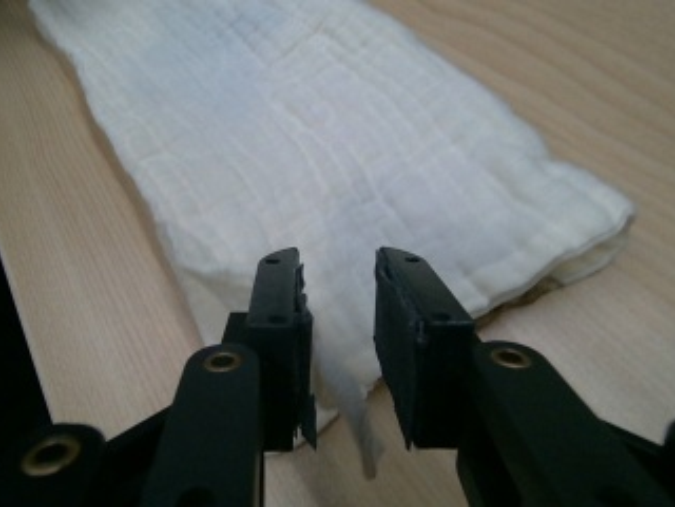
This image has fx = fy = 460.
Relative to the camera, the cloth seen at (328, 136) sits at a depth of 189 millimeters.
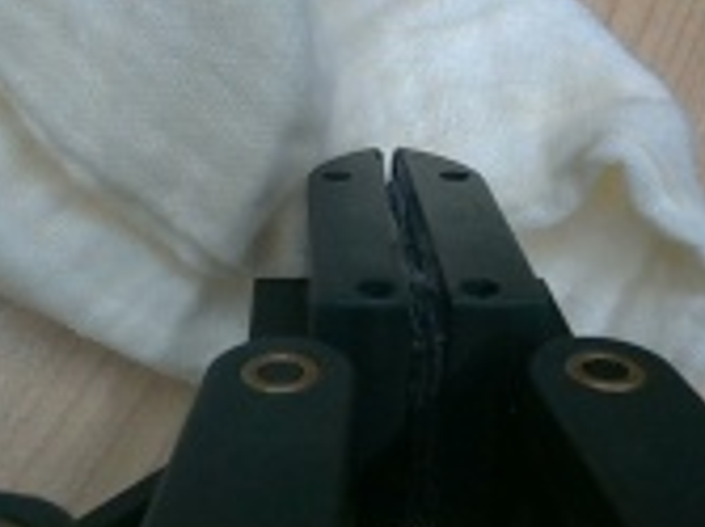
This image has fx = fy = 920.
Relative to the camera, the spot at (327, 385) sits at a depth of 69 millimeters.
